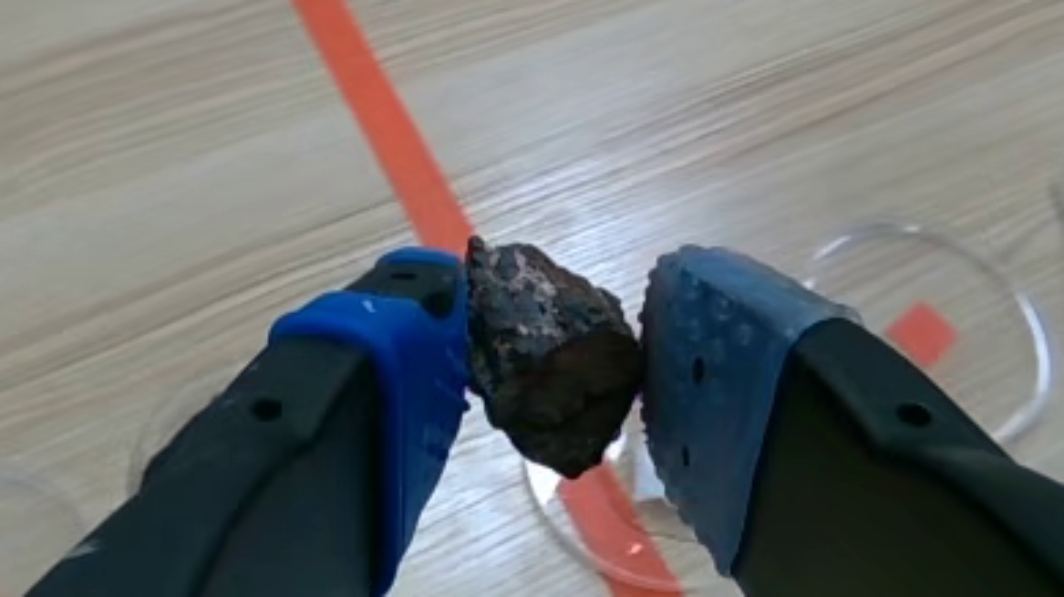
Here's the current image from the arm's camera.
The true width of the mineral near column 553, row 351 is 2.2 cm.
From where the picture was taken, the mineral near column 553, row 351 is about 13.7 cm away.
